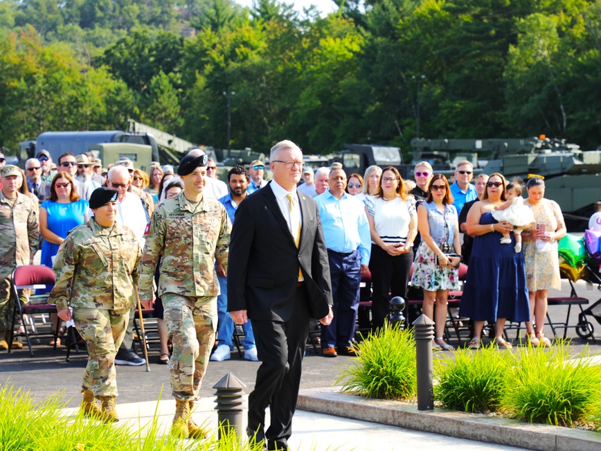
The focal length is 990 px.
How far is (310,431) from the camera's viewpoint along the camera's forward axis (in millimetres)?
7337

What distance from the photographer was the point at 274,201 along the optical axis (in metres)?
6.29

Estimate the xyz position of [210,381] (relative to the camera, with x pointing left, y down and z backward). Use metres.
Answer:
(0.86, 1.48, -9.40)

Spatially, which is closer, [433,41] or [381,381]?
[381,381]

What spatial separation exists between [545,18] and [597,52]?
274 inches

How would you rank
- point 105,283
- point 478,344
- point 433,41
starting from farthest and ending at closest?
point 433,41, point 478,344, point 105,283

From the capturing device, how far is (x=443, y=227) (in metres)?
11.4

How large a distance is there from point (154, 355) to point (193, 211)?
4.34m

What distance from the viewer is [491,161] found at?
3496cm

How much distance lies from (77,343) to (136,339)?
0.91 metres

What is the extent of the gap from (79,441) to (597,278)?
8.37 m

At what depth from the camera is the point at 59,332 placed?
11.7 m

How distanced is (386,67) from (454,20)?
6.23 m

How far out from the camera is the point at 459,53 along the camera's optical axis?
7204 centimetres

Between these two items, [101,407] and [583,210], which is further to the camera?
[583,210]

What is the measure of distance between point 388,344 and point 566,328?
13.9 ft

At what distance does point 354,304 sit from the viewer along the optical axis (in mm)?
11019

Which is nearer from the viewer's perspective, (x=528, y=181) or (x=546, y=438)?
(x=546, y=438)

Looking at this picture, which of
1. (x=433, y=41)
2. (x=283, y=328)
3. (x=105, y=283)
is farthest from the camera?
(x=433, y=41)

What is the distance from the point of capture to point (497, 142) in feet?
123

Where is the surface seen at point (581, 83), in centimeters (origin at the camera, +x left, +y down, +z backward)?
(-1609, -812, -5684)

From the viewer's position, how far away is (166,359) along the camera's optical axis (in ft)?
34.5

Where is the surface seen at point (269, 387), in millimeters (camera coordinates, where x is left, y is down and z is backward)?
(191, 1003, -6148)
